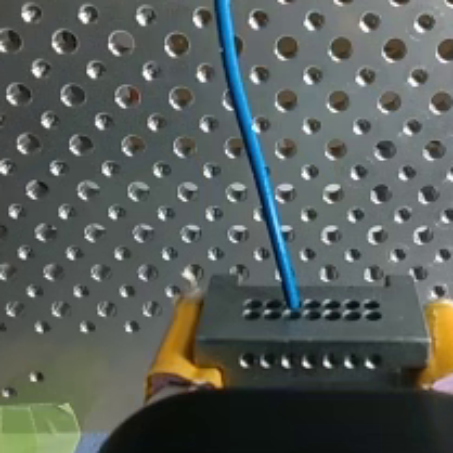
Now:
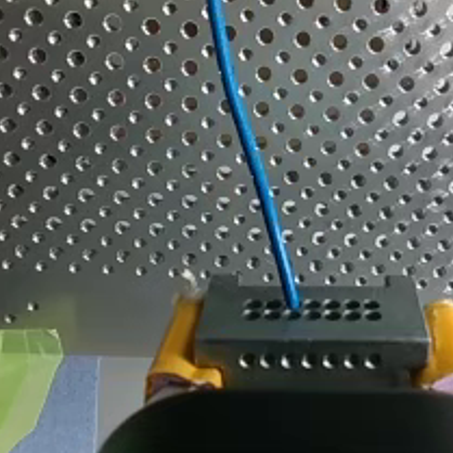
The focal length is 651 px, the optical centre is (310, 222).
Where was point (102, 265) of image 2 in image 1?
[124, 322]
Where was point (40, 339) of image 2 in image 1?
[49, 415]
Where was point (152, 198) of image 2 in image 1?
[186, 231]
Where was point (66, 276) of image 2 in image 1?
[76, 338]
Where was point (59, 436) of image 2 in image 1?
out of view
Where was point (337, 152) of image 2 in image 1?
[446, 157]
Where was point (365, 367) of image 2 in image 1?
moved
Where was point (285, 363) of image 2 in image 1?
moved
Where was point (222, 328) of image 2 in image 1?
on the gripper
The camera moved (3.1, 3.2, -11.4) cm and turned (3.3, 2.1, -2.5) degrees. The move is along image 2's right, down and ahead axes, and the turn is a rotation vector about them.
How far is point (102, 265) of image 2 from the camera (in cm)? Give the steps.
Same point in image 1: (124, 322)
Lens distortion: small
Without the rotation = (124, 322) rotated by (-3.3, -2.1, 2.5) degrees = (91, 353)
Disparity in y = 353 - 265 = 88 px
Pixels from centre = 353 - 222 = 131 px
Depth = (focal length * move down - pixels from centre * move ahead) / disparity = (651 * 3.2 - 131 * (-11.4)) / 88 = (2083.2 - (-1493.4)) / 88 = 3576.6 / 88 = 40.6 cm
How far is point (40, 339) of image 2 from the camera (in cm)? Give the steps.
Same point in image 1: (49, 415)
Lens distortion: small
Without the rotation = (49, 415) rotated by (-3.3, -2.1, 2.5) degrees = (6, 447)
Disparity in y = 447 - 339 = 108 px
Pixels from centre = 447 - 222 = 225 px
Depth = (focal length * move down - pixels from centre * move ahead) / disparity = (651 * 3.2 - 225 * (-11.4)) / 108 = (2083.2 - (-2565)) / 108 = 4648.2 / 108 = 43.0 cm
